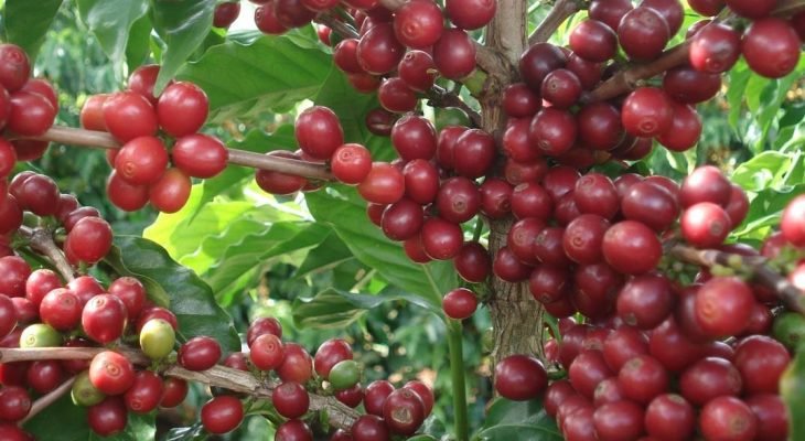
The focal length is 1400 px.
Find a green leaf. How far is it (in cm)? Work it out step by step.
Position in the image: (257, 75)
Endpoints: (180, 77), (330, 66)
Apparent size = √((330 − 180)² + (77 − 66)²) = 150 px
True size ≈ 5.6 cm
Distance from the camera = focal length × true size / apparent size = 1400 × 5.6 / 150 = 52.3 cm
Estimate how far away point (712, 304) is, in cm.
32.7
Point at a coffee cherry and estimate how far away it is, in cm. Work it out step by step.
Position in the image: (723, 307)
Endpoints: (707, 334), (739, 279)
Apparent size = √((739 − 707)² + (334 − 279)²) = 64 px
True size ≈ 1.5 cm
Distance from the camera = focal length × true size / apparent size = 1400 × 1.5 / 64 = 32.8 cm
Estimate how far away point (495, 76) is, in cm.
43.1
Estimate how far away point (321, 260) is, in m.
0.627
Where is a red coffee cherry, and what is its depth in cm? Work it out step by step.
Position in the image: (519, 377)
Endpoints: (495, 375), (547, 380)
Apparent size = √((547 − 495)² + (380 − 375)²) = 52 px
True size ≈ 1.5 cm
Distance from the camera = focal length × true size / apparent size = 1400 × 1.5 / 52 = 40.4 cm
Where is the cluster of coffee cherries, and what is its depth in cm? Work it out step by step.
Position in the image: (154, 141)
Endpoints: (131, 73), (180, 208)
Apparent size = √((180 − 131)² + (208 − 73)²) = 144 px
True size ≈ 4.0 cm
Distance from the camera = focal length × true size / apparent size = 1400 × 4.0 / 144 = 38.9 cm
